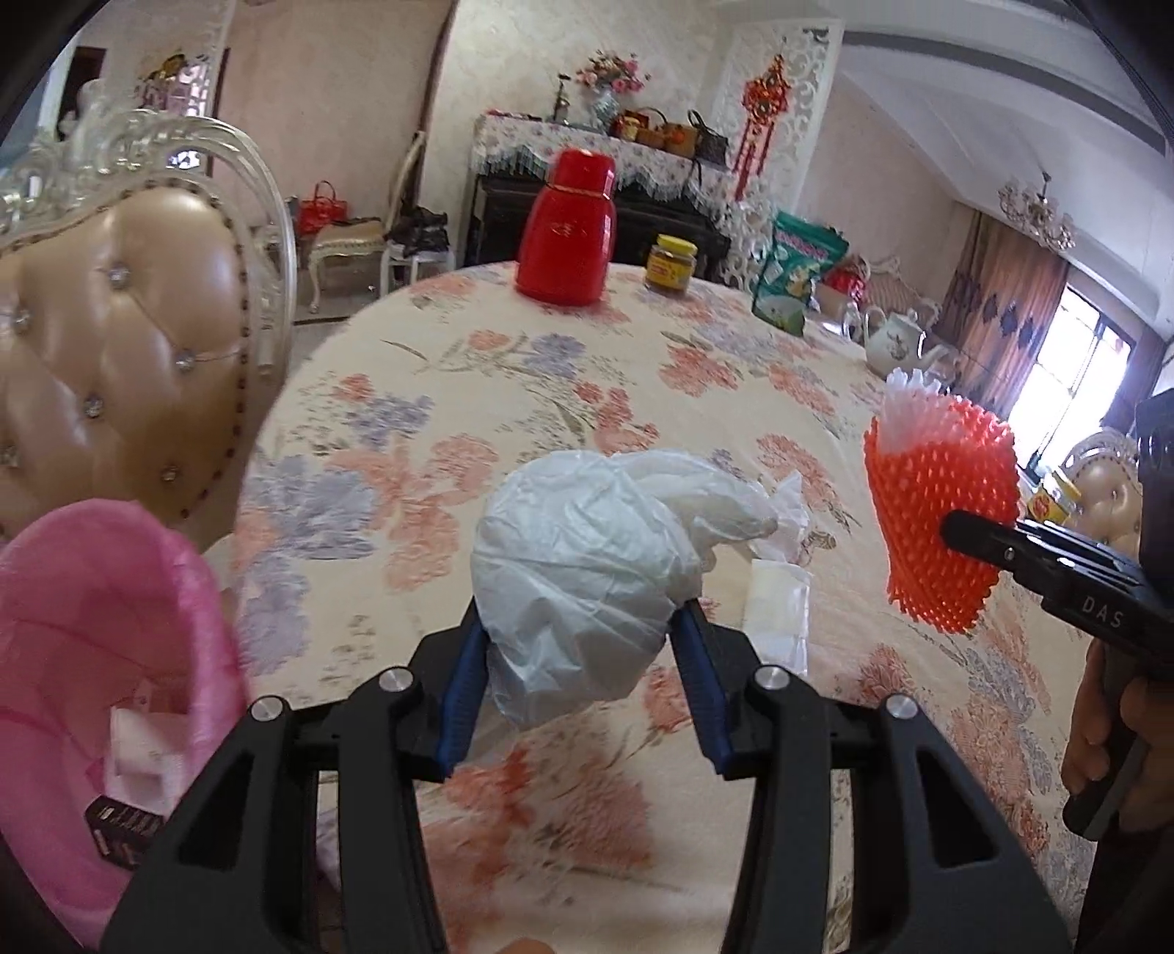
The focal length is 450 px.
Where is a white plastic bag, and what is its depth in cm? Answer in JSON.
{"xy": [588, 548], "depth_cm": 10.2}
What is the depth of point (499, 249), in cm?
206.3
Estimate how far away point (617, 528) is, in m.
0.106
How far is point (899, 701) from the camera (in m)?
0.062
